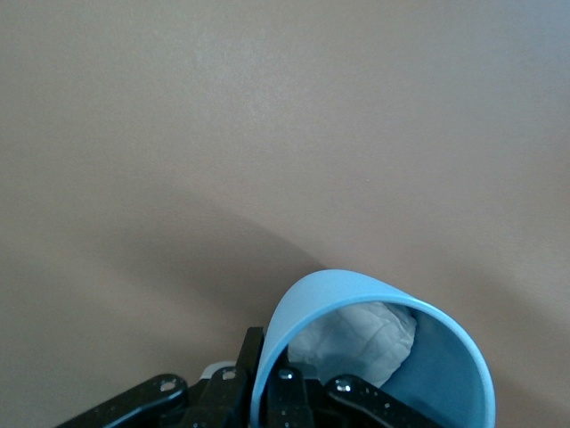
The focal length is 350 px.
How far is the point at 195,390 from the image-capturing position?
0.12m

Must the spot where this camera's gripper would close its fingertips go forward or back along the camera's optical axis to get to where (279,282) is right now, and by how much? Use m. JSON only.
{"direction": "forward", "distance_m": 0.062}

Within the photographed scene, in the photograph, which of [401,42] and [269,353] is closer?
[269,353]

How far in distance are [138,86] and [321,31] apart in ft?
0.38

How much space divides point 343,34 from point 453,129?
0.302 ft

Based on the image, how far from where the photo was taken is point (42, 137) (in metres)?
0.21

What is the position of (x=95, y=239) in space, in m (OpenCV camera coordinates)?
(-0.121, 0.014, 0.216)

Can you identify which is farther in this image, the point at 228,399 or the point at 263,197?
the point at 263,197

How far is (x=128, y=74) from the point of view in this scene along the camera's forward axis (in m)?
0.21

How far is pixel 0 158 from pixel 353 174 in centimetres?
21.7

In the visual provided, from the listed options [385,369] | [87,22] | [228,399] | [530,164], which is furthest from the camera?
[530,164]

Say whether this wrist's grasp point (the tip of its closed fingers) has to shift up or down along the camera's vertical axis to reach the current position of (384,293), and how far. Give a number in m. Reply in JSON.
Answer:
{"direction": "up", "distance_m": 0.037}

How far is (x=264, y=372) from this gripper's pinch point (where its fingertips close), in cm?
5.3

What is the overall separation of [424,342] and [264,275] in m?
0.10

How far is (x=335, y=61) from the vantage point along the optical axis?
212mm

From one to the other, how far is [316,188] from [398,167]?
0.06 metres

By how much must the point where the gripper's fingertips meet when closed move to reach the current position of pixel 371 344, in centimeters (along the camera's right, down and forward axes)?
(5.1, -0.1, 0.3)

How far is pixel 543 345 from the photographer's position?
242mm

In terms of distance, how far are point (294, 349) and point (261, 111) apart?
0.14m

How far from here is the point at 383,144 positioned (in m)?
0.22

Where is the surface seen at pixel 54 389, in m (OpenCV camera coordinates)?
(-0.154, 0.113, 0.226)

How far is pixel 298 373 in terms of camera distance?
11.9cm

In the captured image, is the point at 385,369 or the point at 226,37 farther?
the point at 226,37

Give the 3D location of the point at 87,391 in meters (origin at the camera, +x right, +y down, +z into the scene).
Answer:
(-0.133, 0.116, 0.228)

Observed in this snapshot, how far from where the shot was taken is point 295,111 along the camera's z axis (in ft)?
0.70

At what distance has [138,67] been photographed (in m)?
0.21

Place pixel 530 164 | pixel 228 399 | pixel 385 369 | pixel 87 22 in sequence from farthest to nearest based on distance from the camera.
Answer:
1. pixel 530 164
2. pixel 87 22
3. pixel 385 369
4. pixel 228 399
